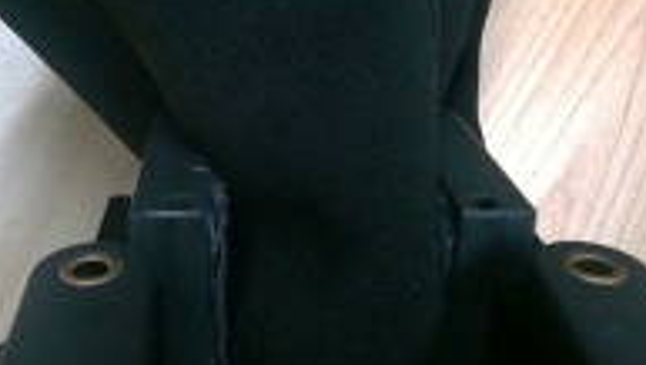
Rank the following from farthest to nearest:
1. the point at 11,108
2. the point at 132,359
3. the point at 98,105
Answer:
the point at 11,108
the point at 98,105
the point at 132,359

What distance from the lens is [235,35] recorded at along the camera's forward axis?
0.09 metres

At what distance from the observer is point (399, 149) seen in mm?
86

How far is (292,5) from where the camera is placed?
85 mm

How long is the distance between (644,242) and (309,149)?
11.5cm

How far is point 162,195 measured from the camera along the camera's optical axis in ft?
0.27

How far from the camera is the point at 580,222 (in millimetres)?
169

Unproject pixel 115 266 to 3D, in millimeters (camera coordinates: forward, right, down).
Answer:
(75, -22, 9)

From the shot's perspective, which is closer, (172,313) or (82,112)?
(172,313)

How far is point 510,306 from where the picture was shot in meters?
0.09

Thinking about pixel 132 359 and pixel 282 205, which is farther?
pixel 282 205

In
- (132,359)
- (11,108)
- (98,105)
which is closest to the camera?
(132,359)

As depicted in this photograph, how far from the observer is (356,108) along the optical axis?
0.280 ft

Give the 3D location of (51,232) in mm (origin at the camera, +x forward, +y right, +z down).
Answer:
(137, -53, 10)

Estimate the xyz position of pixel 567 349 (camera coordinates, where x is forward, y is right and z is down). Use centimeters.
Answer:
(6.9, 2.2, 1.5)

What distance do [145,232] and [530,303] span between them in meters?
0.04

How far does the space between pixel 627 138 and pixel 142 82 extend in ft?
0.40

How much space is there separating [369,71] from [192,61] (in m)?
0.02

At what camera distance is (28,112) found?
0.14m

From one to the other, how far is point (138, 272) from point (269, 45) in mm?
31

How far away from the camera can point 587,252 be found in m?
0.08

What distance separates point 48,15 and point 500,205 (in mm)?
71
